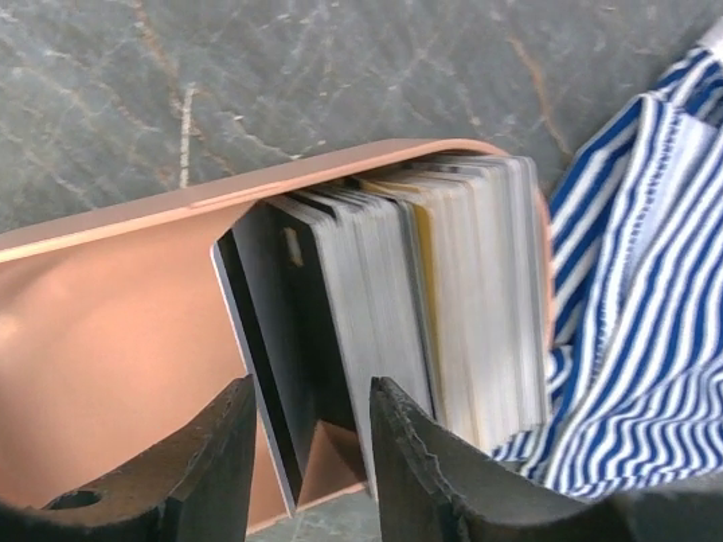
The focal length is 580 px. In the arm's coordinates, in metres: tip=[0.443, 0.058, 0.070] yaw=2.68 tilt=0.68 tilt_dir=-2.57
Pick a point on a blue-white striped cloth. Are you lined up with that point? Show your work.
Blue-white striped cloth: at (722, 199)
Going straight down, the gripper lands at: (294, 370)
Gap right in the image ≈ 0.178 m
Gap up in the image ≈ 0.038 m
Image right, in the arm's axes = (cos(yaw), sin(yaw)) = (cos(2.68), sin(2.68)) = (-0.895, 0.445)
Image up, in the arm's axes = (-sin(yaw), cos(yaw)) = (-0.445, -0.895)
Move = gap right * image right + gap up * image up = 0.178 * (-0.895, 0.445) + 0.038 * (-0.445, -0.895) = (-0.176, 0.045) m
Goal = tip + move = (0.443, 0.058) + (-0.176, 0.045) = (0.267, 0.103) m
Distance to move = sqrt((-0.176)^2 + 0.045^2) = 0.182 m
Lined up (within 0.02 m)? 0.182 >= 0.02, so no
